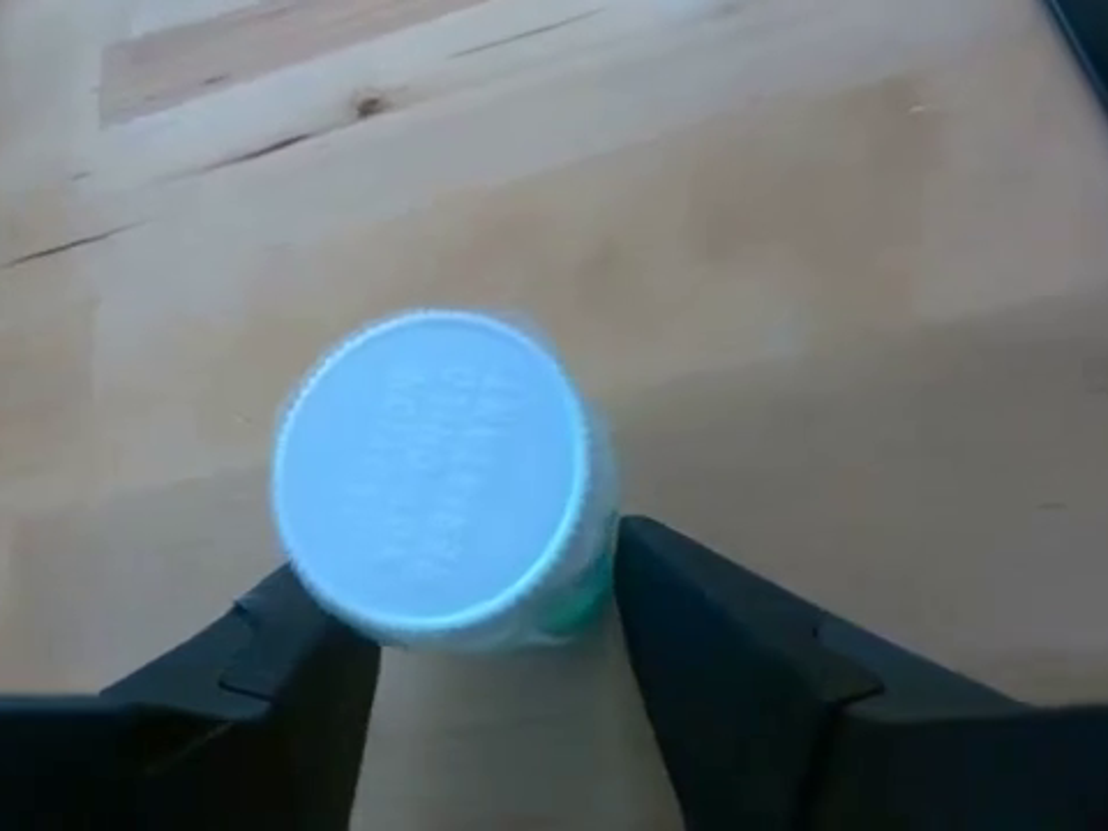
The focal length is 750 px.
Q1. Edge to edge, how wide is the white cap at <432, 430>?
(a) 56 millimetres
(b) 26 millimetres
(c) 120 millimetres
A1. (b)

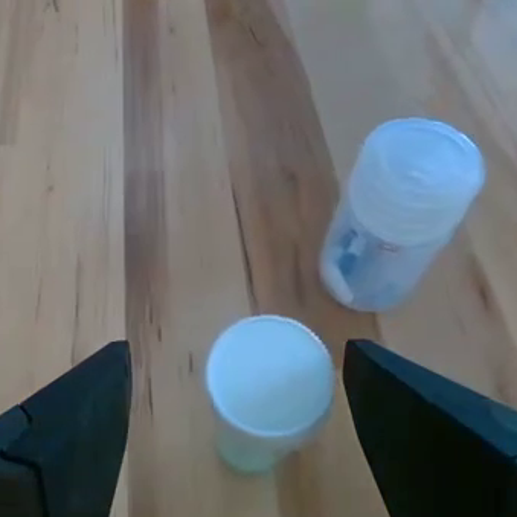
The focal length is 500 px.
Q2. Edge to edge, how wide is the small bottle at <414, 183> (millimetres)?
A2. 31 millimetres

